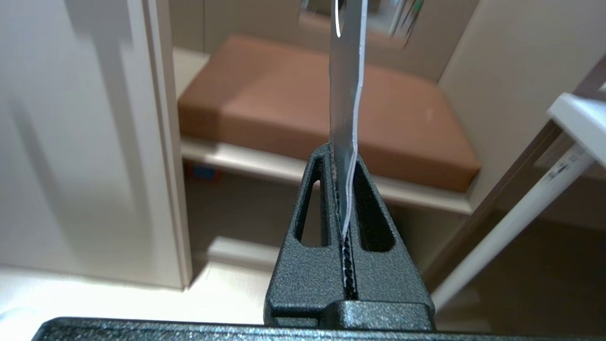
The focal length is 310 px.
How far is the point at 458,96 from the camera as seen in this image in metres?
0.85

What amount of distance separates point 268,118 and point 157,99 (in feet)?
0.76

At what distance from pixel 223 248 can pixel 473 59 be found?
0.87 meters

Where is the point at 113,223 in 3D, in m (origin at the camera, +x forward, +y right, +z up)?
(0.646, -0.410, -0.108)

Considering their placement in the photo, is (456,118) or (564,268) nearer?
(456,118)

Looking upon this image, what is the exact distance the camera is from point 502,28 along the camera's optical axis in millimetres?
712

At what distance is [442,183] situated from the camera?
0.70m

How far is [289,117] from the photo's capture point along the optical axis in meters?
0.65

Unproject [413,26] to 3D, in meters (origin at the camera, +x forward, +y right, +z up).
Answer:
(0.901, 0.323, 0.437)

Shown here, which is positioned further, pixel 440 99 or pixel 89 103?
pixel 440 99

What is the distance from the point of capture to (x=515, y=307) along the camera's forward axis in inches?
41.14

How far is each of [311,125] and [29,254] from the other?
751mm

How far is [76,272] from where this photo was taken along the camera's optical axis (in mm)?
781

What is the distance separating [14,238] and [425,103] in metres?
1.07

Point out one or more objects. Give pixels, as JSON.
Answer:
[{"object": "sign", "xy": [347, 94]}]

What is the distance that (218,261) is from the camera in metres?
0.90

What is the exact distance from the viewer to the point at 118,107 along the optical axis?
465 mm
